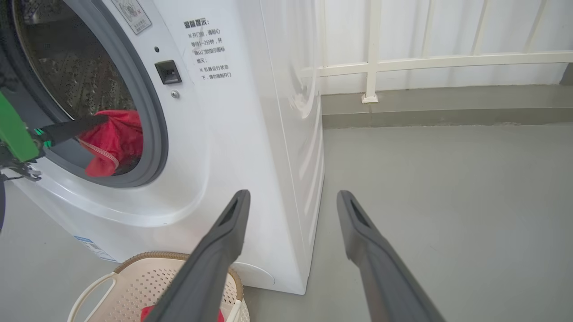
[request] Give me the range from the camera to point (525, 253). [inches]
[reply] 17.3
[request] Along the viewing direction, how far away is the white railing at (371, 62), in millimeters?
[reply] 894
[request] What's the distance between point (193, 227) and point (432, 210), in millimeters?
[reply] 588
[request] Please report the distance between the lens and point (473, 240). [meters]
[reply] 0.489
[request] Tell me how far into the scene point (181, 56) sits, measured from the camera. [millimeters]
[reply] 185
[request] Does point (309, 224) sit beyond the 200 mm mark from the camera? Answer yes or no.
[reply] yes
